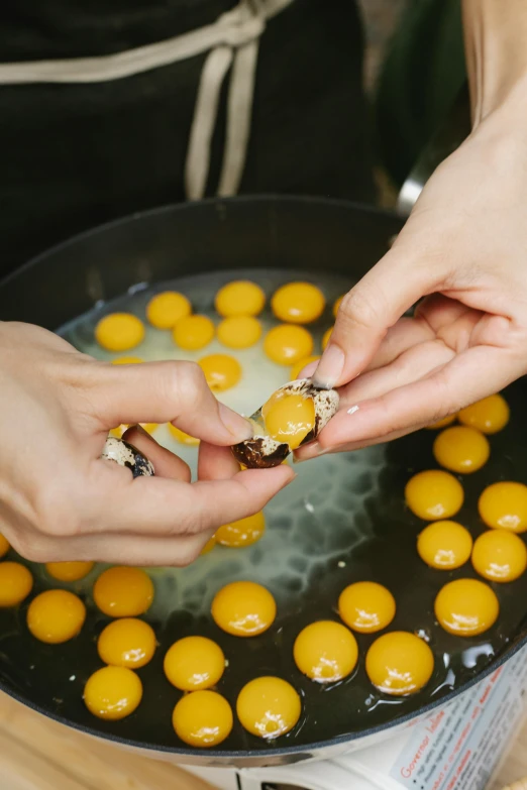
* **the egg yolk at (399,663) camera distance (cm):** 39
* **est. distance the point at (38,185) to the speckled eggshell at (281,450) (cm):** 17
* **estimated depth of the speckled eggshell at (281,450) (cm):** 40
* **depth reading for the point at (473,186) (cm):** 40
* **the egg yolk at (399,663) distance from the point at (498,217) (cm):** 15
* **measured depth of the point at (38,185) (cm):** 50
